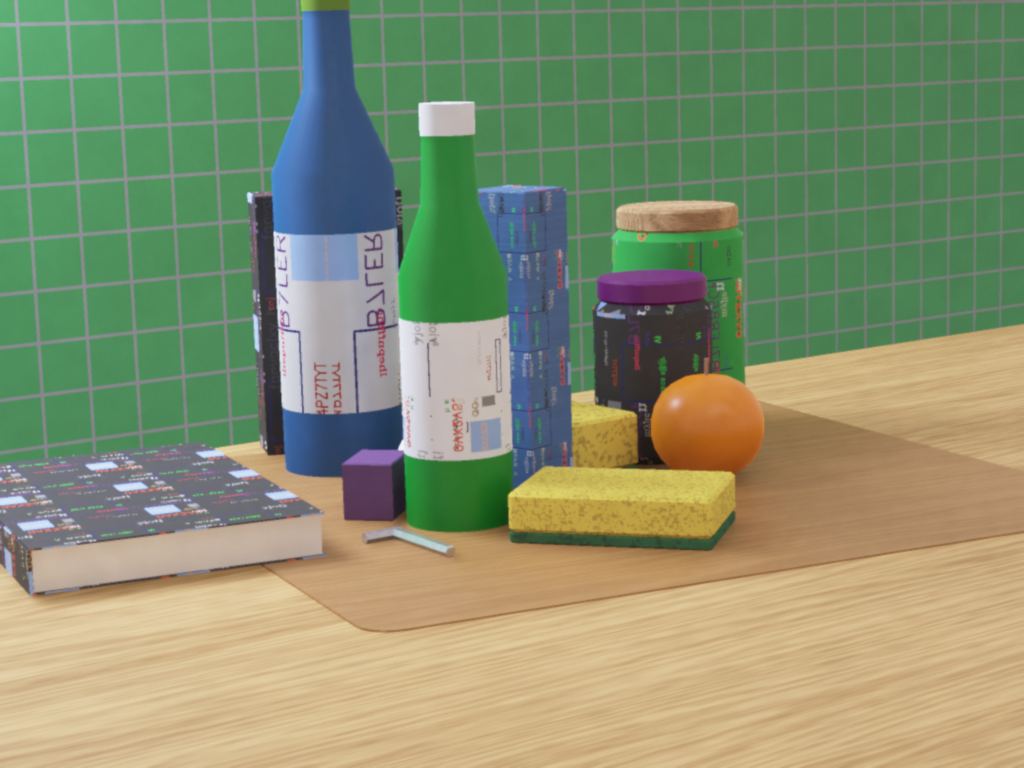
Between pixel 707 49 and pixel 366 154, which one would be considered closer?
pixel 366 154

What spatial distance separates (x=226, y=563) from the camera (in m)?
1.084

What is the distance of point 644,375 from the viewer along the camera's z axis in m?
1.296

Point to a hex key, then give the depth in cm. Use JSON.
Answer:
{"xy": [409, 539], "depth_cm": 112.1}

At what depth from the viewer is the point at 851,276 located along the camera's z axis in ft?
7.349

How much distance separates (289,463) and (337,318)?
0.334 ft

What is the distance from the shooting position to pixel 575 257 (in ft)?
6.634

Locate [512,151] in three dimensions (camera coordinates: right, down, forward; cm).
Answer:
(0.0, -21.7, 196.4)

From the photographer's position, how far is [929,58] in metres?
2.270

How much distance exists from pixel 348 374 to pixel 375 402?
1.00 inches

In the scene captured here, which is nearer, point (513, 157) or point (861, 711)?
point (861, 711)

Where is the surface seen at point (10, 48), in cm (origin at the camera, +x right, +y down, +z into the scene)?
(-39.7, -26.6, 166.9)

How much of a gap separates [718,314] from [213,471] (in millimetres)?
356

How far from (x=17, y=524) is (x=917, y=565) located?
0.461 m

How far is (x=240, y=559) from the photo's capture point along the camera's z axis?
1.087 metres

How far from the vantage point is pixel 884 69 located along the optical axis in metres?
2.233

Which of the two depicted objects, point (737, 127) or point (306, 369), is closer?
point (306, 369)

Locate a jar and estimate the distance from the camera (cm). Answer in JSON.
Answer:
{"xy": [648, 341], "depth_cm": 129.2}

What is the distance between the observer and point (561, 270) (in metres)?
1.207
